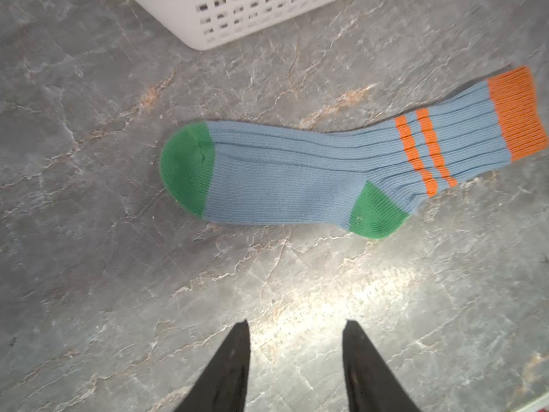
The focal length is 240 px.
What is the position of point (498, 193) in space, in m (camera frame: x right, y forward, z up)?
(0.205, 0.203, 0.011)

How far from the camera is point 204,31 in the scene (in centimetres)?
16.1

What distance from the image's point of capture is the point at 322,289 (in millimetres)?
196

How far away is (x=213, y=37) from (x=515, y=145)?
273mm

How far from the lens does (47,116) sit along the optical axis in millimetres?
189

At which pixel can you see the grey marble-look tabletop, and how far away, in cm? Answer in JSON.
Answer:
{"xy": [78, 267], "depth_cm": 18.9}

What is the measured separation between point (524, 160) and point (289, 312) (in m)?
0.251

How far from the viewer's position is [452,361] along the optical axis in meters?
0.200

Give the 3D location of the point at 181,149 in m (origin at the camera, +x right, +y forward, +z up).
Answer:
(-0.072, 0.191, 0.042)

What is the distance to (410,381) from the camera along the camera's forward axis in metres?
0.198

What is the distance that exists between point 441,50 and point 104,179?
0.302 m

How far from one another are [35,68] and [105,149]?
75 millimetres

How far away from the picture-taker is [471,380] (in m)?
0.200

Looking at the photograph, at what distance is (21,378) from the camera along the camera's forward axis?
188 mm

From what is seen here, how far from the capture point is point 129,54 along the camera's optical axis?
0.628 feet
